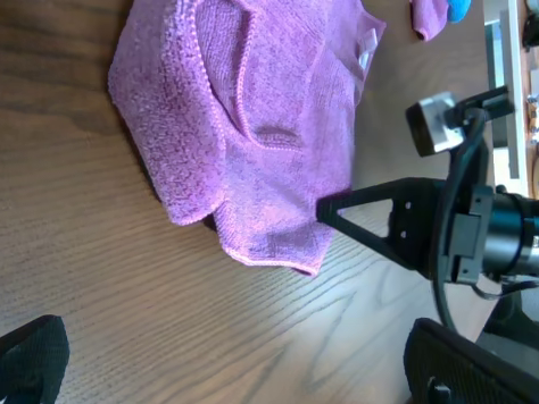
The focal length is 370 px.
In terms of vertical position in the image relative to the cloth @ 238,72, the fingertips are further down.
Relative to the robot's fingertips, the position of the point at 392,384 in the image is lower.
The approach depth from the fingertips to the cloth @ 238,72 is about 6.8 inches.
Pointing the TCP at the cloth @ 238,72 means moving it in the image up.
